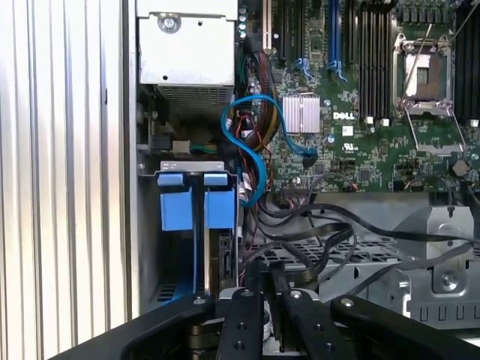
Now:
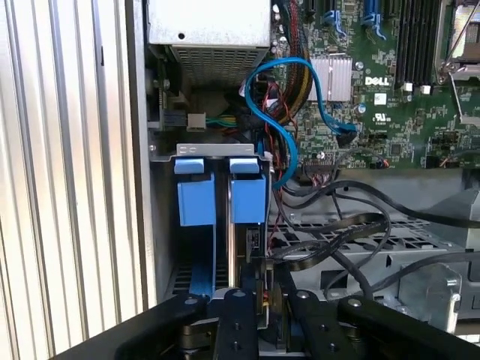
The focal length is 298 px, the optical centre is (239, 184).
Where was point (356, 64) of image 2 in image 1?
[324, 101]
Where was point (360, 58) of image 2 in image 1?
[327, 96]
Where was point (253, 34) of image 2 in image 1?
[220, 75]
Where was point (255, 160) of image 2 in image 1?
[225, 174]
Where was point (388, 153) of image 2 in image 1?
[357, 178]
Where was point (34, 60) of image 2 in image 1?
[47, 99]
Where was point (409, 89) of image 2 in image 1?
[371, 122]
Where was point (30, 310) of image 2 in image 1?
[24, 327]
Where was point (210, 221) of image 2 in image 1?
[187, 227]
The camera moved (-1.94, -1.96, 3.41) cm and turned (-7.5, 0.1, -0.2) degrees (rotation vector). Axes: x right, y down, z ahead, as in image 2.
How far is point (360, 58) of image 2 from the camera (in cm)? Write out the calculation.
Match in image 1: (327, 96)
Lens distortion: small
With the camera's turn undone = (327, 96) rotated by (7.5, -0.1, 0.2) degrees = (331, 52)
Parallax in x = 331 − 360 = -29 px
Pixels from centre = 331 − 239 = 92 px
Depth = (focal length × move right − pixels from centre × move ahead) ÷ parallax = (298 × (-1.94) − 92 × 3.41) ÷ (-29) = (-578.12 − 313.72) ÷ (-29) = -891.84 ÷ (-29) = 30.8 cm
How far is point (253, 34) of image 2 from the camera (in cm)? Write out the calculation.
Match in image 1: (220, 75)
Lens distortion: small
With the camera's turn undone = (220, 75) rotated by (7.5, -0.1, 0.2) degrees = (219, 28)
Parallax in x = 219 − 253 = -34 px
Pixels from centre = 219 − 239 = -20 px
Depth = (focal length × move right − pixels from centre × move ahead) ÷ parallax = (298 × (-1.94) − (-20) × 3.41) ÷ (-34) = (-578.12 − (-68.2)) ÷ (-34) = -509.92 ÷ (-34) = 15.0 cm
